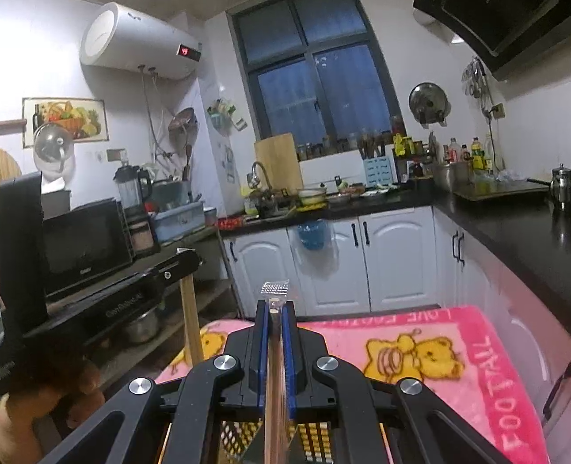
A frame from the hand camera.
Input: Which is closer to where the photo was taken from, the surface at (x=172, y=400) or the surface at (x=413, y=350)?
Output: the surface at (x=172, y=400)
Input: how far away is the surface at (x=462, y=203) from the camera in this shot
Output: 0.922 metres
Input: Tell me the distance from the camera to the surface at (x=313, y=135).
Output: 2.025 metres
Input: If you measured from the camera, would the surface at (x=54, y=273) or the surface at (x=425, y=215) be closer?
Output: the surface at (x=54, y=273)
Input: At what distance from the camera does the surface at (x=84, y=104) appear?
Output: 1.129 metres
